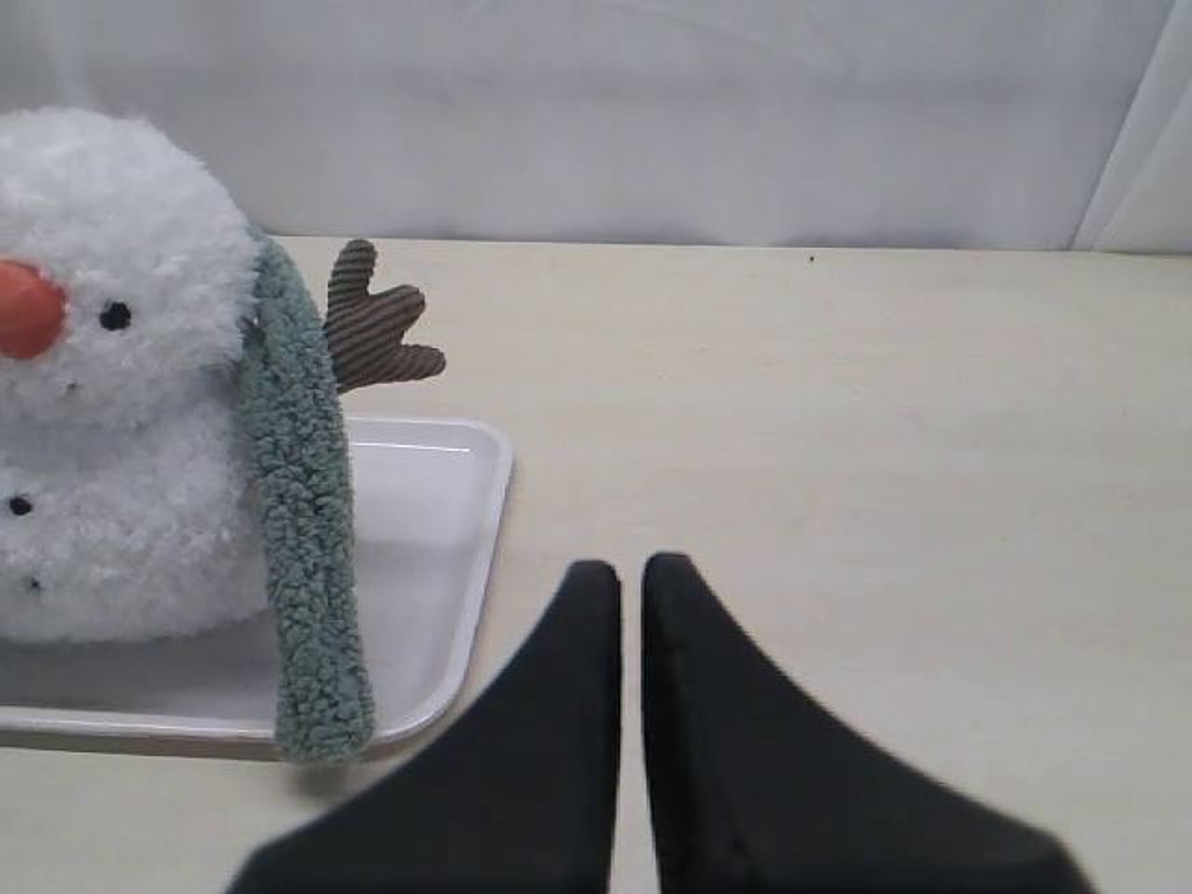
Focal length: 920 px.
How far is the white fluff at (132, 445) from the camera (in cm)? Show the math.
Actual span ~ 16.8 cm
Endpoints: (132, 120), (132, 637)
Span in the image = 637 - 120 = 517 px
Depth = focal length * actual span / span in the image = 920 * 16.8 / 517 = 29.9 cm
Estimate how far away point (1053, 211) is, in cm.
67.4
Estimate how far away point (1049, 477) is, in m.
0.454
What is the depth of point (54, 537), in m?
0.285
